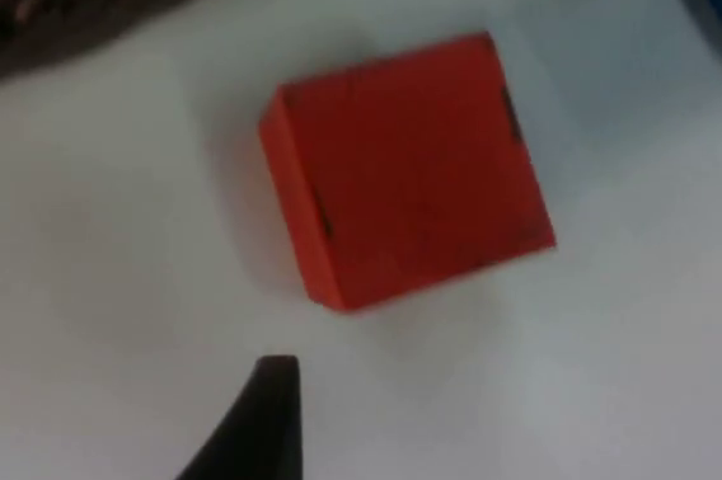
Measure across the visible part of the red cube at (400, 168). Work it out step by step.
Actual span ≈ 4.9 cm
Edge pixels: (367, 62), (437, 284)
Span in pixels = √((437 − 367)² + (284 − 62)²) = 233 px
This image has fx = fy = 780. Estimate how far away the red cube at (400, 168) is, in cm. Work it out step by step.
Depth = focal length × actual span / span in pixels = 780 × 4.9 / 233 = 16.4 cm
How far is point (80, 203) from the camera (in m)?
0.201
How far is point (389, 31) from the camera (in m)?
0.218
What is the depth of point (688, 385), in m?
0.223
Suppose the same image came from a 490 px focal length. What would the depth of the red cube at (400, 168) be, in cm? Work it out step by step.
Depth = focal length × actual span / span in pixels = 490 × 4.9 / 233 = 10.3 cm
